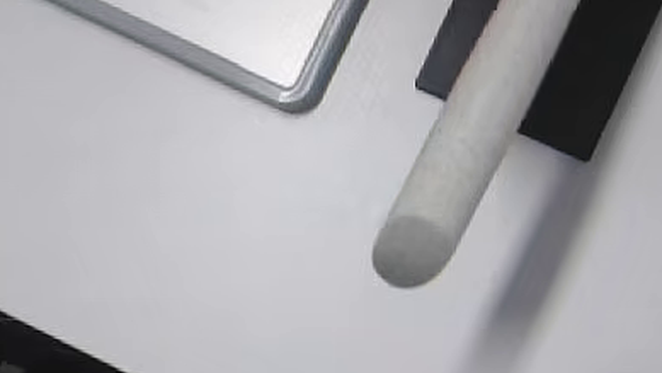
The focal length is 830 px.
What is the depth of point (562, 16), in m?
0.202
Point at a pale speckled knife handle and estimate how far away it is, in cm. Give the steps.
Location: (499, 80)
Edge pixels: (463, 71), (528, 105)
Span in pixels = √((528 − 463)² + (105 − 71)²) = 73 px
Actual span ≈ 1.7 cm
Distance = focal length × actual span / span in pixels = 830 × 1.7 / 73 = 19.3 cm
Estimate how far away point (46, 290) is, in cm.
35.7
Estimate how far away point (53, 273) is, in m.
0.357
